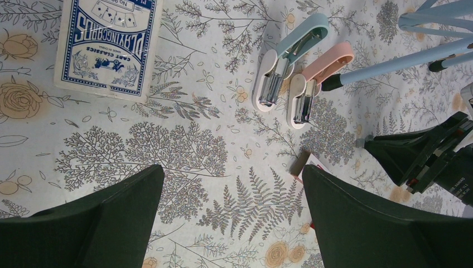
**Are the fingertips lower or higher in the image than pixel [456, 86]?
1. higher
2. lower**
2

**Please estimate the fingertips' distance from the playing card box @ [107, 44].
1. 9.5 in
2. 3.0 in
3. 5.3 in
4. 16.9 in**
3

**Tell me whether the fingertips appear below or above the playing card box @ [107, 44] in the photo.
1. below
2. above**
1

